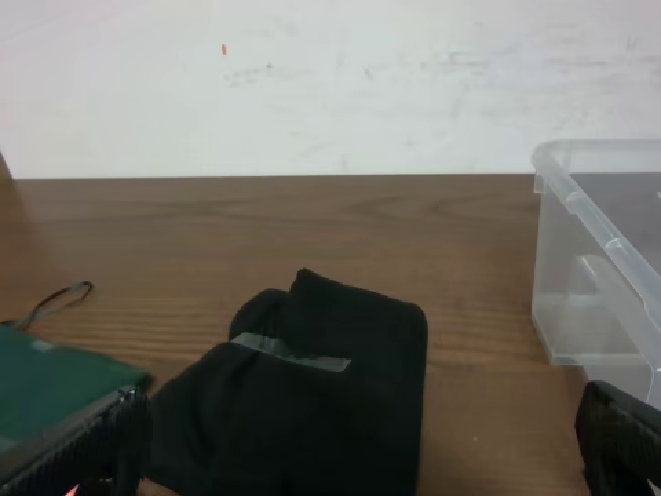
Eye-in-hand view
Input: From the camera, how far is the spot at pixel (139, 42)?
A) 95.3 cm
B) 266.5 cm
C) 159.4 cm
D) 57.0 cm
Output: D)
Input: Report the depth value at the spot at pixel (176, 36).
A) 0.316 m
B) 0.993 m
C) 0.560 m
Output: C)
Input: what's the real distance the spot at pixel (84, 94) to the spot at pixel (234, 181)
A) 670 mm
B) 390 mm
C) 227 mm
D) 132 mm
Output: C)
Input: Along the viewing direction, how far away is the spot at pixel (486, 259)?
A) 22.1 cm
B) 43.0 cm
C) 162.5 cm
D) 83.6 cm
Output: B)
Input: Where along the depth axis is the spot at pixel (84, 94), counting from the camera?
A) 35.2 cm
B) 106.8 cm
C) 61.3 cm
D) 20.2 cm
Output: C)
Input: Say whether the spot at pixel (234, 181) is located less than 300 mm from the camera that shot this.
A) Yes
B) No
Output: B)
